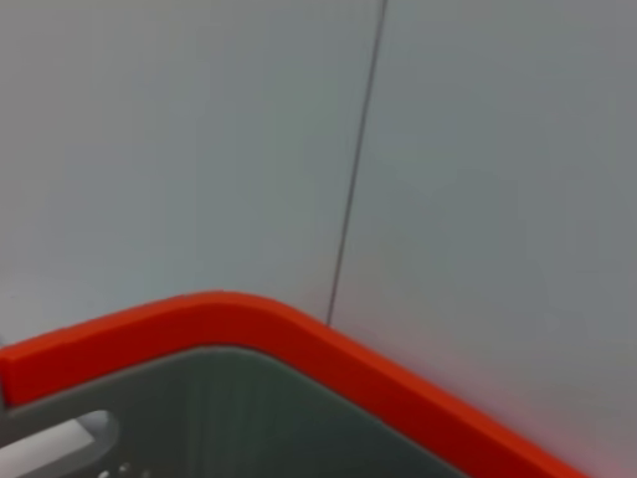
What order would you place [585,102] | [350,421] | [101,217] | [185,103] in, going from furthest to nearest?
[101,217]
[185,103]
[350,421]
[585,102]

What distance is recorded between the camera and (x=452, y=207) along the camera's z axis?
0.30 metres

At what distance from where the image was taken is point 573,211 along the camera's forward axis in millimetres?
275

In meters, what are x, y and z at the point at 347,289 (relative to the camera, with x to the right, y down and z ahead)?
(0.013, 0.024, 0.351)

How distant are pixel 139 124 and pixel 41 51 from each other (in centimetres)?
10.1

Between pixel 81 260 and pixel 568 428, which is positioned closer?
pixel 568 428

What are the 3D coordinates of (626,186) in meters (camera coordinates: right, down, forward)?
(0.105, -0.018, 0.260)

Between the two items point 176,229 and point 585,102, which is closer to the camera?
point 585,102

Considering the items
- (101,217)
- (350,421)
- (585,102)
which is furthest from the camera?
(101,217)

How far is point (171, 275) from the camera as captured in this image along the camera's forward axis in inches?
17.80

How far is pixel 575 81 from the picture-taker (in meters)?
0.26

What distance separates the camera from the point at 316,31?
0.33 metres

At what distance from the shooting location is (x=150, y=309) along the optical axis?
31.6 cm

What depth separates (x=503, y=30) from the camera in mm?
272

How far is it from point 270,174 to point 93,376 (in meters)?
0.13

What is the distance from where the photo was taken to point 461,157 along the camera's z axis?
294 mm

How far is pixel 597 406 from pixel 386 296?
9.8 cm

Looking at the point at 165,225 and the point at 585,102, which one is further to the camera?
the point at 165,225

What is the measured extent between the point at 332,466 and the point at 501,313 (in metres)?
0.10

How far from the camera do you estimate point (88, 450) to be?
0.33 meters

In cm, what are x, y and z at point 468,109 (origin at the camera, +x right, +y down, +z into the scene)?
(5.7, -4.9, 28.7)

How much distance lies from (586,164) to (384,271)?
0.10 meters

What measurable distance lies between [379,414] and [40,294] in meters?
0.34
